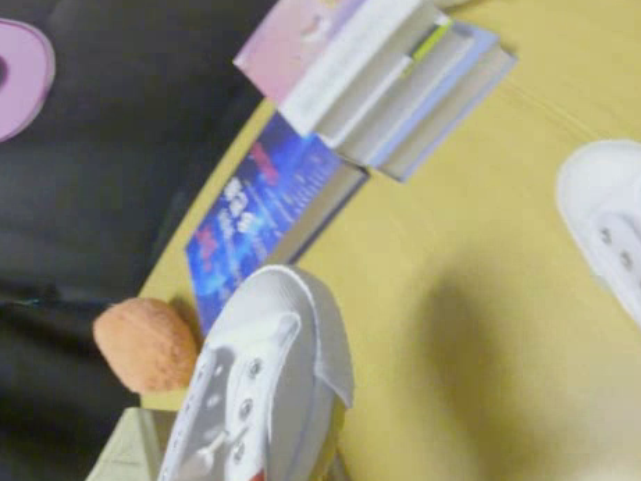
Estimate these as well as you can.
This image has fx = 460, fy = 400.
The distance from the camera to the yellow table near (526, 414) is 25 cm.
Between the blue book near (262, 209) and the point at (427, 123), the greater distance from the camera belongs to the blue book near (262, 209).
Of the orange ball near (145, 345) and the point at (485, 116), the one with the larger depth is the orange ball near (145, 345).
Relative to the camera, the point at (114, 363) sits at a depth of 54 cm.
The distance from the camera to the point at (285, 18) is 45 cm.
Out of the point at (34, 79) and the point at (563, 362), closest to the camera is the point at (563, 362).
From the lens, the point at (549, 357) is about 25 cm away.
